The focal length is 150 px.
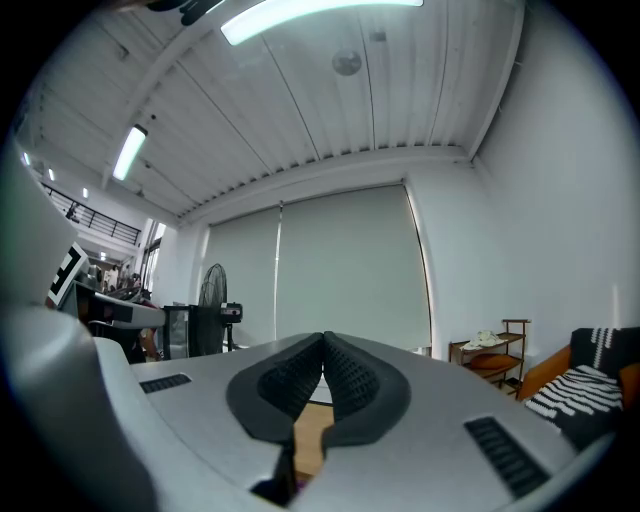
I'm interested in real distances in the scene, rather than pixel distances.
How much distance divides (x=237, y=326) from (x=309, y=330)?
49.20 inches

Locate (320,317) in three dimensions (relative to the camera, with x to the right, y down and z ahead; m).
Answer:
(-0.019, 0.781, 1.818)

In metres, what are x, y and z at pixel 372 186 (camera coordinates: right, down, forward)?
(0.779, -1.063, 2.157)

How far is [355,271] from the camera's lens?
1871 millimetres

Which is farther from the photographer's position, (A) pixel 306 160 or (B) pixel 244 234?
(B) pixel 244 234

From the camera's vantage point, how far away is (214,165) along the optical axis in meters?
1.97

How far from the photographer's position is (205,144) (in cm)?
158.3

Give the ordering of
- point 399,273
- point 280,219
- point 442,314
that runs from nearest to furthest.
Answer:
point 442,314
point 399,273
point 280,219

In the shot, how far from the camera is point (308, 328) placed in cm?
181.7

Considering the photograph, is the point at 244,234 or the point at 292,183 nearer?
the point at 292,183

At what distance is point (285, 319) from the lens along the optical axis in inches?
75.91

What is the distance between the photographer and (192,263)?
2614mm

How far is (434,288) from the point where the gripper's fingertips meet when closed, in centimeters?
183.7

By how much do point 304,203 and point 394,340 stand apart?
2323 millimetres

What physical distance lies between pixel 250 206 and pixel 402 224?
2.58m

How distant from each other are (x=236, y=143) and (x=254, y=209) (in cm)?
120.1

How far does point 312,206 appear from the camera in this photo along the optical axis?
233.7cm

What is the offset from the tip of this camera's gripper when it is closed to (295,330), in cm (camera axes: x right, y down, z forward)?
(-34.0, 93.5, 174.4)

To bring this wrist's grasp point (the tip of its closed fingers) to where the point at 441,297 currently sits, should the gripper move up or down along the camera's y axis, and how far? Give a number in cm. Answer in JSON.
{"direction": "down", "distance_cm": 38.8}

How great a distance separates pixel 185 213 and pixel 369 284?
4.50 m

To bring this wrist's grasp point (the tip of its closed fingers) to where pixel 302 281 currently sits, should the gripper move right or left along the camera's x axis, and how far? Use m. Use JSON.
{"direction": "left", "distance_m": 0.257}

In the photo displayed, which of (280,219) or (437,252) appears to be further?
(280,219)

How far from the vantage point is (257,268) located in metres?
2.30

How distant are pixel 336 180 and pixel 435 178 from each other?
1446mm

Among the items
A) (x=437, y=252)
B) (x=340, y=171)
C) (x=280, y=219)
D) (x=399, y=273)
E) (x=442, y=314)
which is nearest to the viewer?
(x=442, y=314)

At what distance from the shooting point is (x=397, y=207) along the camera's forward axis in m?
1.96

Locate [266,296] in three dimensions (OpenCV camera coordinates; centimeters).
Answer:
(-81.7, 60.8, 211.3)
